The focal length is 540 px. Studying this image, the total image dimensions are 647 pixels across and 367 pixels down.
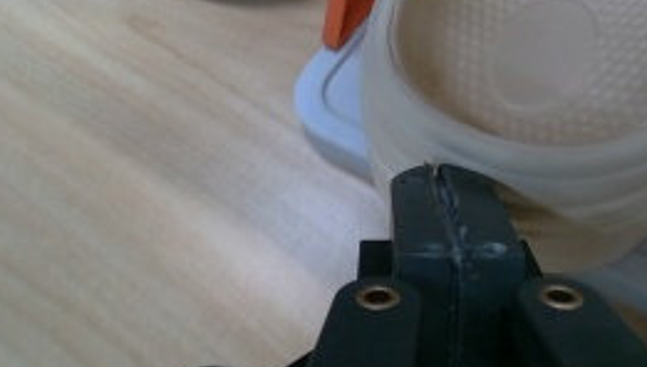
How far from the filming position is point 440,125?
0.295 feet

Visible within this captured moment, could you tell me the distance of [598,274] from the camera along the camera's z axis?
12.7 cm

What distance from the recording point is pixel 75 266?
7.11 inches

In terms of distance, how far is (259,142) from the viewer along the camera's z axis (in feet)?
0.615

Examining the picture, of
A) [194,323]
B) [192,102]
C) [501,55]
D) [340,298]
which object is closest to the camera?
[340,298]

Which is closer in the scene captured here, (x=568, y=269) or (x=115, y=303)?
(x=568, y=269)

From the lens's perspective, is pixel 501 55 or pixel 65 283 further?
pixel 65 283

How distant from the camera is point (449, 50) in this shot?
108mm

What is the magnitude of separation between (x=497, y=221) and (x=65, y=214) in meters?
0.158

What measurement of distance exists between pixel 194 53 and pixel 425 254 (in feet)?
0.539

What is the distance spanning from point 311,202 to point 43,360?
0.089 meters

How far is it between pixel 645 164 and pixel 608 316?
3.2 centimetres

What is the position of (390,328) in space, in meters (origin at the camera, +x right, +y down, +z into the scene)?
(0.008, 0.018, 0.065)

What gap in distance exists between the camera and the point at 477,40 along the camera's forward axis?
0.115 meters

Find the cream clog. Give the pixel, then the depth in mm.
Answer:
(561, 45), 116 mm

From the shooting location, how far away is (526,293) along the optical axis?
0.231 ft

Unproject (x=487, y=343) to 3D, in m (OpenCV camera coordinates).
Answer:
(0.024, 0.023, 0.076)

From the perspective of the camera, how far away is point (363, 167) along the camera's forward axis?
0.164 metres
